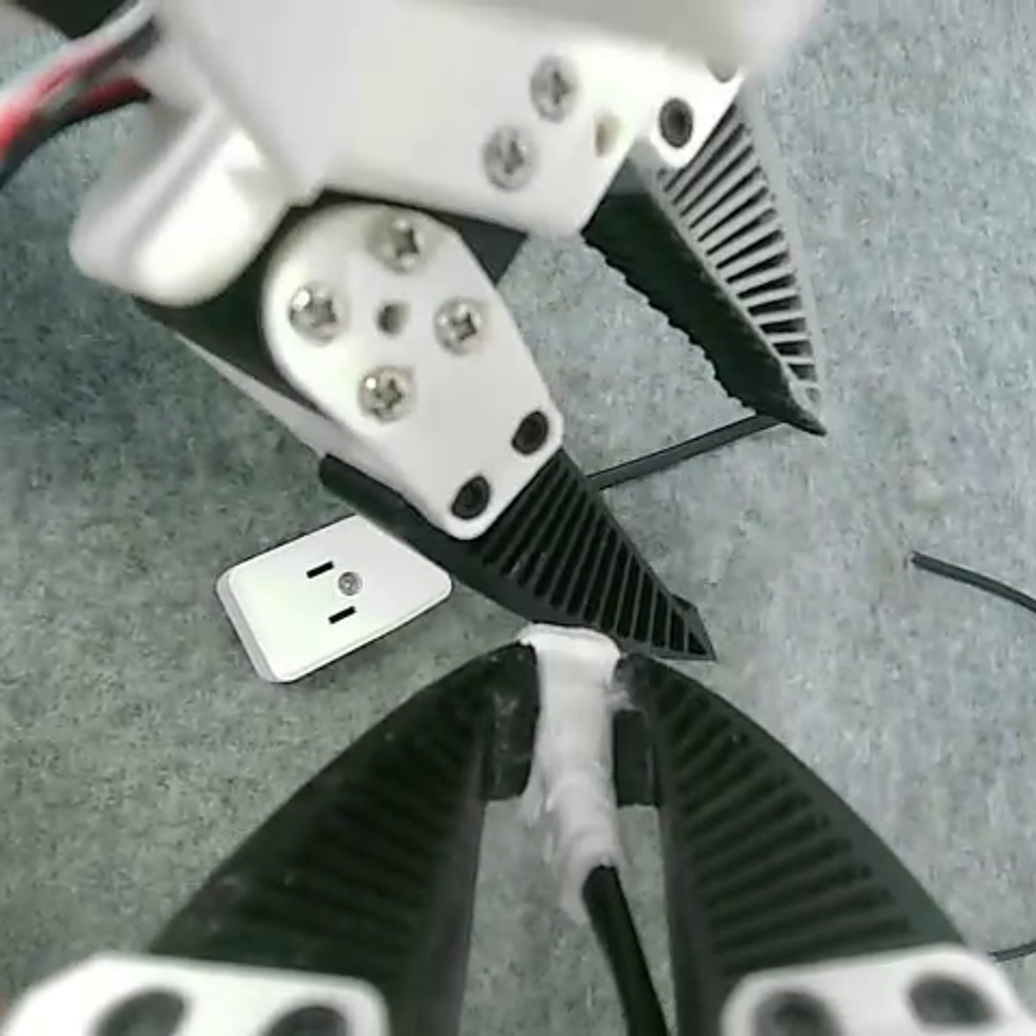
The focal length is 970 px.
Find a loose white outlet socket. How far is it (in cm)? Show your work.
Location: (333, 605)
Edge pixels: (307, 537), (362, 647)
Size in pixels = sqrt((362 - 307)^2 + (647 - 537)^2) = 123 px
Physical size: about 2.9 cm
Depth = focal length * physical size / size in pixels = 970 * 2.9 / 123 = 22.9 cm
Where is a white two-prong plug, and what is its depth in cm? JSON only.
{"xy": [575, 750], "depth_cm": 12.1}
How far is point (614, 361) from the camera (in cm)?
29.7
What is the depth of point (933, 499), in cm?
35.6
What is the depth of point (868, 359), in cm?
34.8
